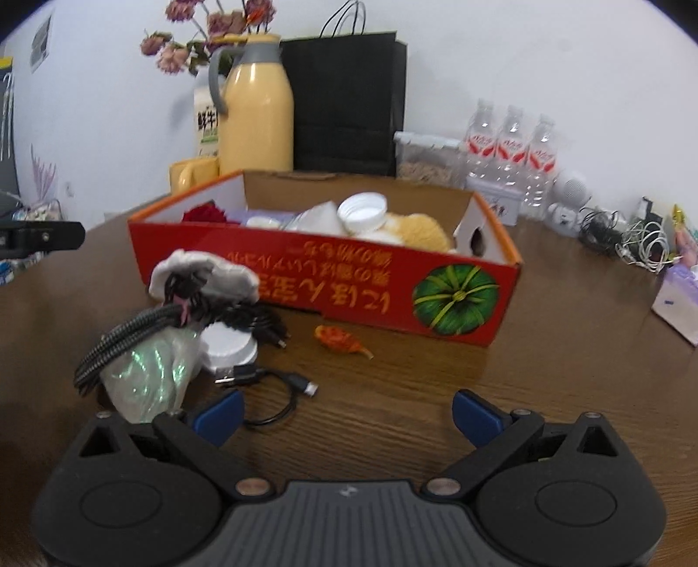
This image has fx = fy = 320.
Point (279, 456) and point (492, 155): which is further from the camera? Point (492, 155)
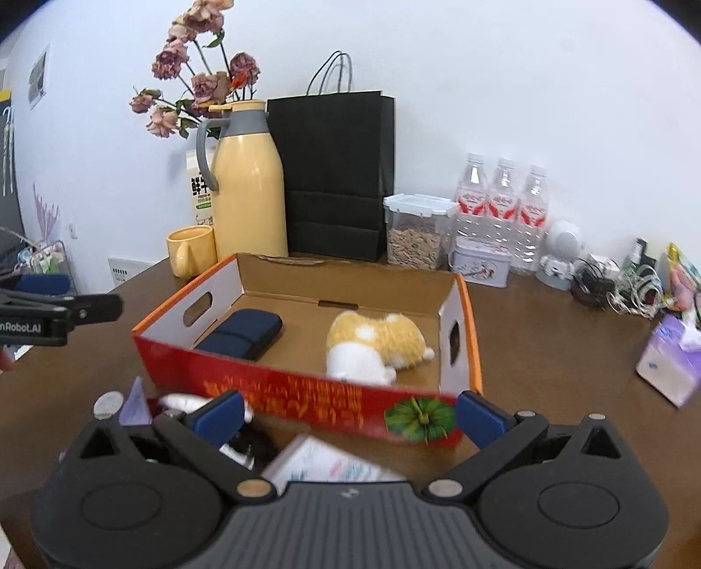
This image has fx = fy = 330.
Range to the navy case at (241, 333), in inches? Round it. Roughly 14 inches
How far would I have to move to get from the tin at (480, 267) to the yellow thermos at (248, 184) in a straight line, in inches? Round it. Roughly 17 inches
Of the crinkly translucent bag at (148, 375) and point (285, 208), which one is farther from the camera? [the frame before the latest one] Point (285, 208)
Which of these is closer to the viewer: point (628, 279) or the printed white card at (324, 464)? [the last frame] The printed white card at (324, 464)
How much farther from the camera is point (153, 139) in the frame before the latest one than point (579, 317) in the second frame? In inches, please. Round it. 13 inches
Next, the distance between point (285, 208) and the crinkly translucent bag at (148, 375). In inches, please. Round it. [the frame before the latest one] Roughly 14 inches
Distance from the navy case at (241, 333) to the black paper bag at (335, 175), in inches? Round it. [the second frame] Roughly 15 inches
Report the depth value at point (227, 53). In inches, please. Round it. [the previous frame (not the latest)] Roughly 15 inches
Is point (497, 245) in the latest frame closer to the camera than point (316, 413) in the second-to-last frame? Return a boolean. False
